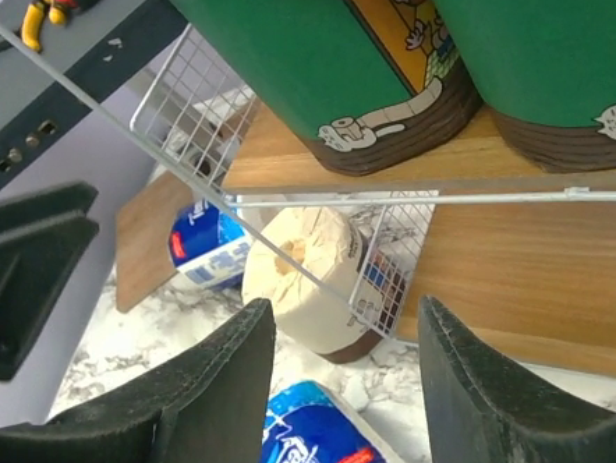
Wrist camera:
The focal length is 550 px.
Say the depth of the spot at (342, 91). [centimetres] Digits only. 23.0
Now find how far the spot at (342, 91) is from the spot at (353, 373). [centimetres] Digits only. 35.7
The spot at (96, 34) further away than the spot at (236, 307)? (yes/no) no
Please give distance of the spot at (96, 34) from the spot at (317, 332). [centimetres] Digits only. 32.6
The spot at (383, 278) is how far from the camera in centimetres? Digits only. 49.7
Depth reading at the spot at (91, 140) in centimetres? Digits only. 96.9
